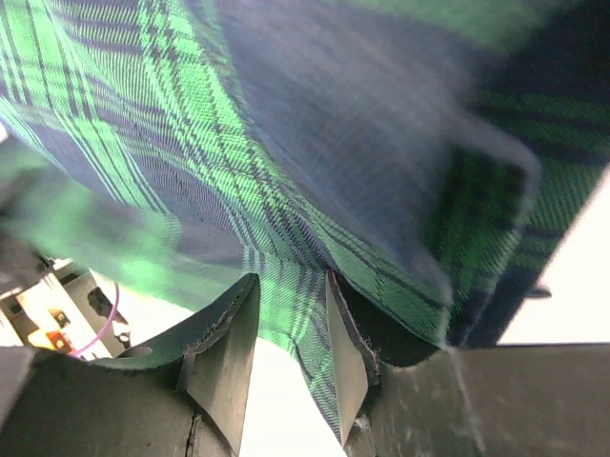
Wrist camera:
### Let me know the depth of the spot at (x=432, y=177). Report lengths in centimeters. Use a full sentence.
The photo places the spot at (x=432, y=177) at a depth of 9.5 centimetres.

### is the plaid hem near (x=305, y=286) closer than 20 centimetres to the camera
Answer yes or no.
yes

